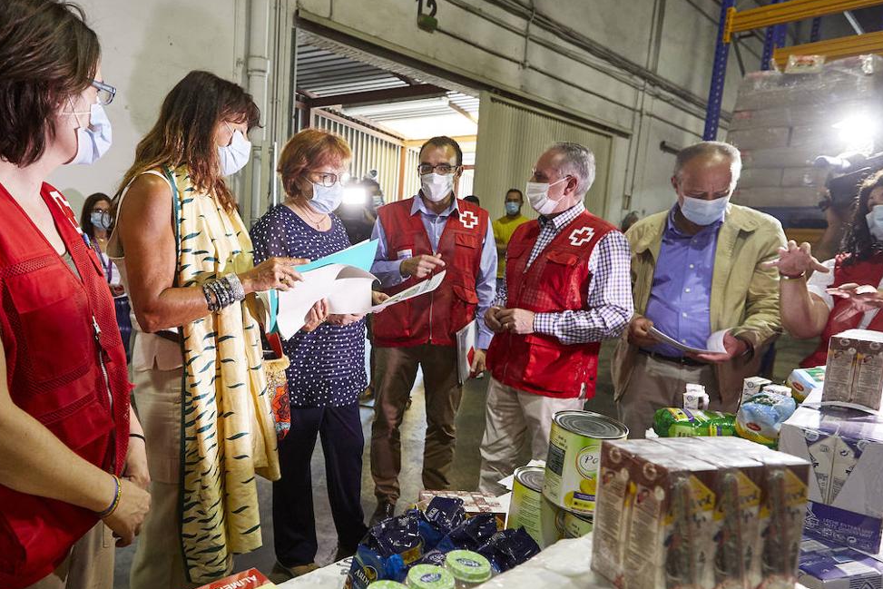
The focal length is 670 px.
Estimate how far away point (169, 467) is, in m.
1.662
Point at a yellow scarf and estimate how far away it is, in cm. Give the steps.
Location: (220, 394)
Opposite edges: (183, 166), (228, 567)
Span in pixels = sqrt((228 - 183)**2 + (567 - 166)**2) = 404 px
True span ~ 100.5 cm
Distance from the camera = focal length * true span / span in pixels = 670 * 100.5 / 404 = 166.7 cm
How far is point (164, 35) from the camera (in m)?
3.845
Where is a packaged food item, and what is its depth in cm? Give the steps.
Location: (847, 470)
Opposite edges: (840, 407), (856, 548)
Span in pixels = sqrt((856 - 840)**2 + (548 - 407)**2) = 142 px
True span ~ 24.6 cm
Distance from the camera = focal length * true span / span in pixels = 670 * 24.6 / 142 = 116.1 cm
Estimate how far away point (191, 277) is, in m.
1.581
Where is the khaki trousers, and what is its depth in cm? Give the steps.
Location: (394, 407)
Opposite edges: (395, 502), (421, 345)
Span in pixels = sqrt((421 - 395)**2 + (502 - 345)**2) = 159 px
True span ~ 65.8 cm
Distance from the camera = focal length * true span / span in pixels = 670 * 65.8 / 159 = 277.3 cm
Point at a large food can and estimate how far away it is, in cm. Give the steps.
Location: (576, 458)
Opposite edges: (564, 508), (589, 411)
Span in pixels = sqrt((589 - 564)**2 + (508 - 411)**2) = 100 px
True span ~ 17.3 cm
Distance from the camera = focal length * true span / span in pixels = 670 * 17.3 / 100 = 115.9 cm
